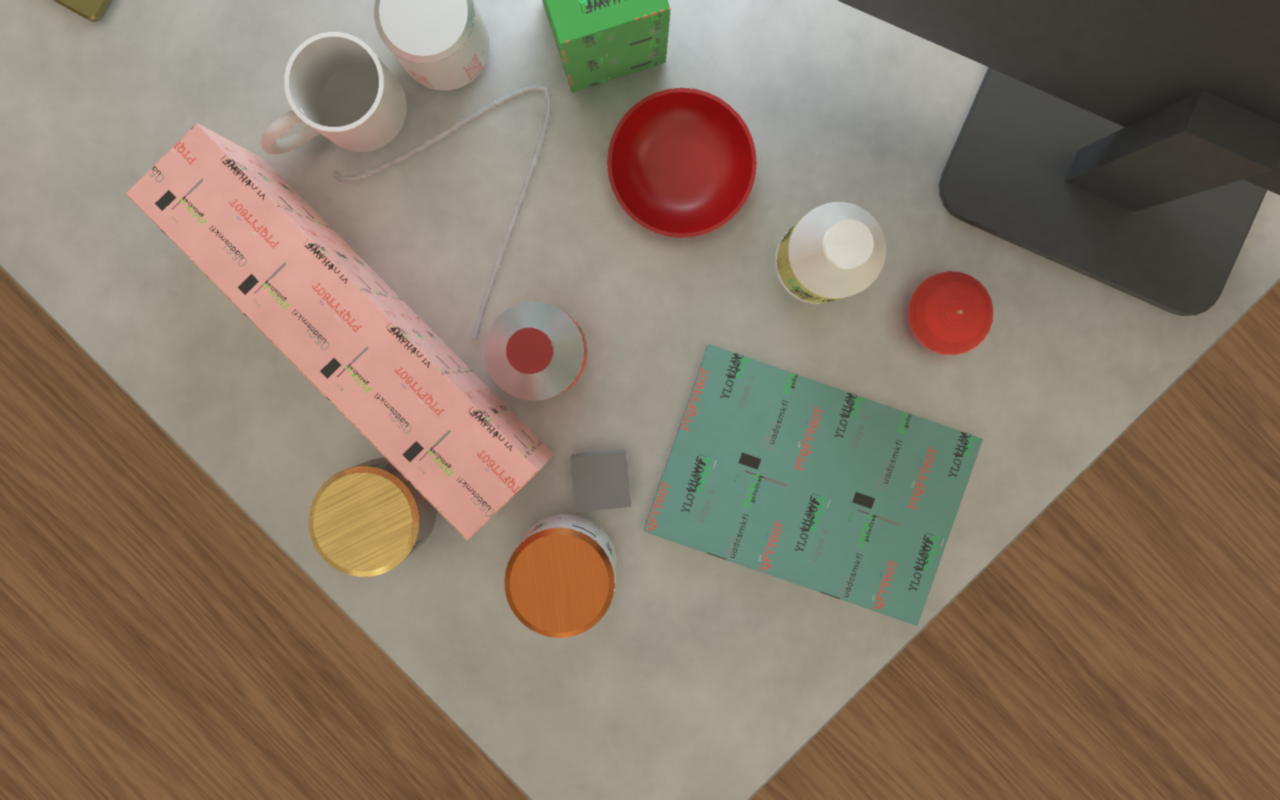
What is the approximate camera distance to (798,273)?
1.104 m

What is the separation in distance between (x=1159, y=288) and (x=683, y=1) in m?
0.402

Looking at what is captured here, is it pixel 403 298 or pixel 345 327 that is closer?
pixel 345 327

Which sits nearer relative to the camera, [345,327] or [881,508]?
[345,327]

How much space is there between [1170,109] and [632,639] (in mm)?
528

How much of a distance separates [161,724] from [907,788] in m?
0.893

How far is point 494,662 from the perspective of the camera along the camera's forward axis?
124.1 centimetres

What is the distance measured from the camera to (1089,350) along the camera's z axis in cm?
123.6

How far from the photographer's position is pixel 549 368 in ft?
3.635

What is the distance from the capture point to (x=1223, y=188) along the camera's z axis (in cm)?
122.3

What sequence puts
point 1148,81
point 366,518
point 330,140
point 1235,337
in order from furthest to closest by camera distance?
point 1235,337 → point 330,140 → point 366,518 → point 1148,81

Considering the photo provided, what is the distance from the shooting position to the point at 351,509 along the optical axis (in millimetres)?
1128

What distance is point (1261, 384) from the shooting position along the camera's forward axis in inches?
79.22

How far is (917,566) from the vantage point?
1.224m

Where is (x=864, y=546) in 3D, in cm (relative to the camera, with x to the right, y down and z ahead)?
(16.2, 10.6, 122.3)

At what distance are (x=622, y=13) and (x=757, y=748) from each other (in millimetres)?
541

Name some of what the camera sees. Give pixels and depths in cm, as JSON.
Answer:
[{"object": "can", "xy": [435, 39], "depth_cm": 110.9}, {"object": "box", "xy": [341, 326], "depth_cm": 104.9}]

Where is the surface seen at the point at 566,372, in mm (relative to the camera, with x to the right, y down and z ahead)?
(-49, -18, 1123)
